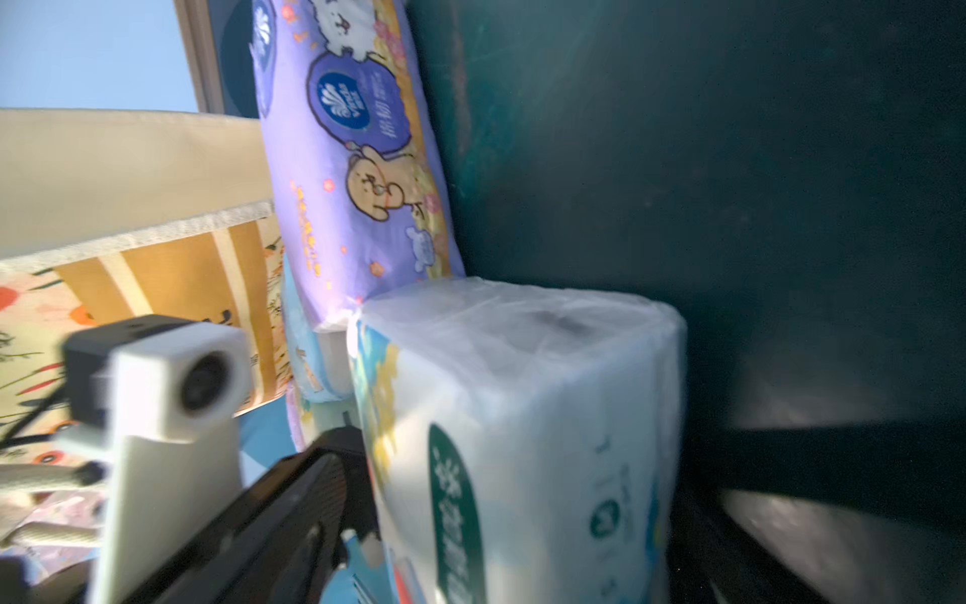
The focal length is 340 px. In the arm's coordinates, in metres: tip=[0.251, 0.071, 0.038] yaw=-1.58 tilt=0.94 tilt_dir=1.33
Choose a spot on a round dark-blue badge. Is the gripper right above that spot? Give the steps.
Round dark-blue badge: at (348, 101)
Spot straight below the gripper: (498, 488)
Offset right in the picture ≈ -0.081 m
Offset up in the picture ≈ 0.103 m
Picture right, in the arm's axes = (cos(yaw), sin(yaw)) = (cos(-1.58), sin(-1.58)) = (-0.009, -1.000)
Picture up, in the arm's axes = (-sin(yaw), cos(yaw)) = (1.000, -0.009)
Move = offset right · picture right + offset up · picture up = -0.081 · (-0.009, -1.000) + 0.103 · (1.000, -0.009) = (0.104, 0.080) m
Goal = tip + move = (0.251, 0.071) + (0.104, 0.080) = (0.355, 0.151) m
Distance to move = √(0.104² + 0.080²) = 0.131 m
Lined up (within 0.02 m)? 0.131 ≥ 0.02, so no
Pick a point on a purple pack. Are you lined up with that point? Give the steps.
Purple pack: at (361, 157)
Spot straight below the gripper: (498, 488)
Offset right in the picture ≈ -0.073 m
Offset up in the picture ≈ 0.085 m
Picture right, in the arm's axes = (cos(yaw), sin(yaw)) = (cos(-1.58), sin(-1.58)) = (-0.009, -1.000)
Picture up, in the arm's axes = (-sin(yaw), cos(yaw)) = (1.000, -0.009)
Move = offset right · picture right + offset up · picture up = -0.073 · (-0.009, -1.000) + 0.085 · (1.000, -0.009) = (0.086, 0.072) m
Goal = tip + move = (0.251, 0.071) + (0.086, 0.072) = (0.337, 0.143) m
Distance to move = √(0.086² + 0.072²) = 0.112 m
Lined up (within 0.02 m)? 0.112 ≥ 0.02, so no
